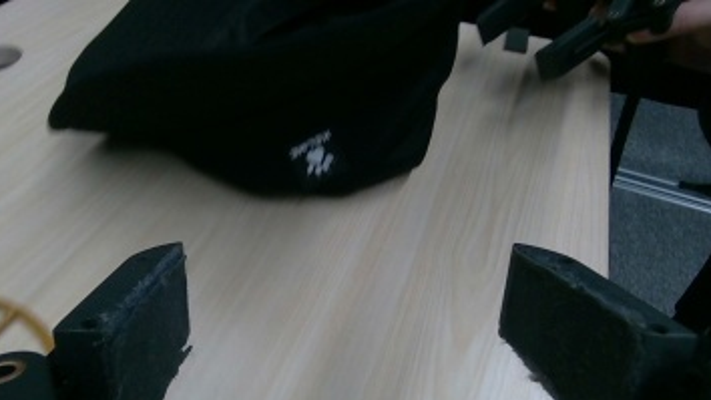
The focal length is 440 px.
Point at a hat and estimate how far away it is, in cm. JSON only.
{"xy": [284, 81], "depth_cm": 25.6}
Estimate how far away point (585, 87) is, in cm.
36.9
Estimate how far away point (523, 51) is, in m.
0.404
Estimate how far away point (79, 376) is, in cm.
6.6
